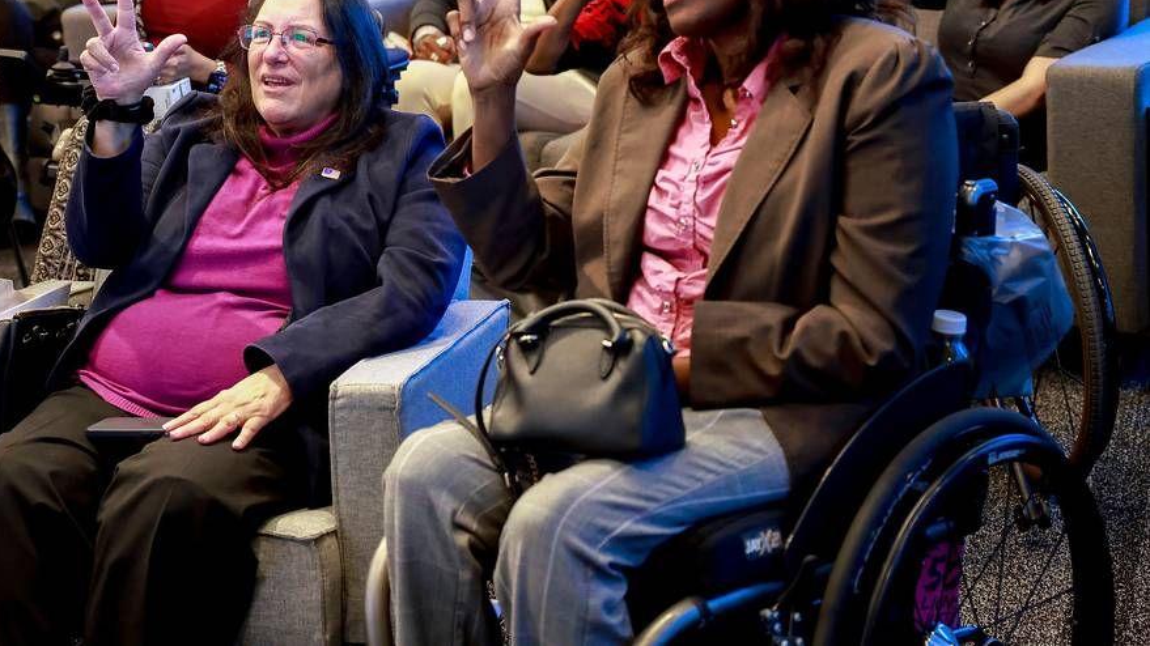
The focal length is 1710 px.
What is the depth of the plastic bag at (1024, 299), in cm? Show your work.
Opposite edges: (1005, 203), (1028, 396)
Actual size ≈ 25.2 cm
Size in the image = sqrt((1028 - 1005)^2 + (396 - 203)^2) = 194 px
Distance = focal length * actual size / size in the image = 1710 * 25.2 / 194 = 222.1 cm
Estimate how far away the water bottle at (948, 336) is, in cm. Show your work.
Opposite edges: (948, 309), (952, 364)
Actual size ≈ 6.7 cm
Size in the image = sqrt((952 - 948)^2 + (364 - 309)^2) = 55 px
Distance = focal length * actual size / size in the image = 1710 * 6.7 / 55 = 208.3 cm
